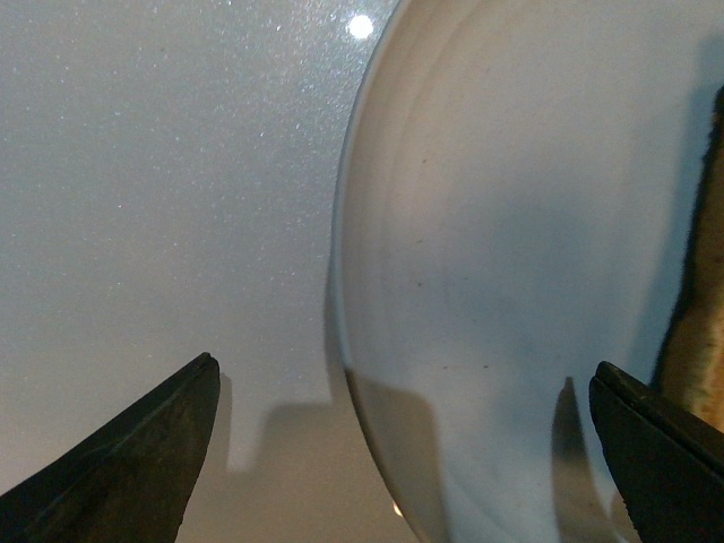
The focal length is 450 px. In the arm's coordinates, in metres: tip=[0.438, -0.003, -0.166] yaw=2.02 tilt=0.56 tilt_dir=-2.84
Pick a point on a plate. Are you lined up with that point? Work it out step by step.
Plate: at (498, 226)
Spot straight below the gripper: (394, 366)
Gap right in the picture ~ 0.025 m
Gap up in the picture ~ 0.036 m
Picture right, in the arm's axes = (cos(yaw), sin(yaw)) = (cos(2.02), sin(2.02)) = (-0.434, 0.901)
Picture up, in the arm's axes = (-sin(yaw), cos(yaw)) = (-0.901, -0.434)
Move = gap right * picture right + gap up * picture up = 0.025 * (-0.434, 0.901) + 0.036 * (-0.901, -0.434) = (-0.043, 0.007) m
Goal = tip + move = (0.438, -0.003) + (-0.043, 0.007) = (0.395, 0.004) m
Distance to move = sqrt((-0.043)**2 + 0.007**2) = 0.044 m
Lined up (within 0.02 m)? 0.044 >= 0.02, so no
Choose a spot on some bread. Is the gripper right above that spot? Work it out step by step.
Bread: at (701, 341)
Spot straight below the gripper: (394, 366)
Gap right in the picture ~ 0.069 m
Gap up in the picture ~ 0.009 m
Picture right, in the arm's axes = (cos(yaw), sin(yaw)) = (cos(2.02), sin(2.02)) = (-0.434, 0.901)
Picture up, in the arm's axes = (-sin(yaw), cos(yaw)) = (-0.901, -0.434)
Move = gap right * picture right + gap up * picture up = 0.069 * (-0.434, 0.901) + 0.009 * (-0.901, -0.434) = (-0.038, 0.058) m
Goal = tip + move = (0.438, -0.003) + (-0.038, 0.058) = (0.400, 0.055) m
Distance to move = sqrt((-0.038)**2 + 0.058**2) = 0.069 m
Lined up (within 0.02 m)? 0.069 >= 0.02, so no
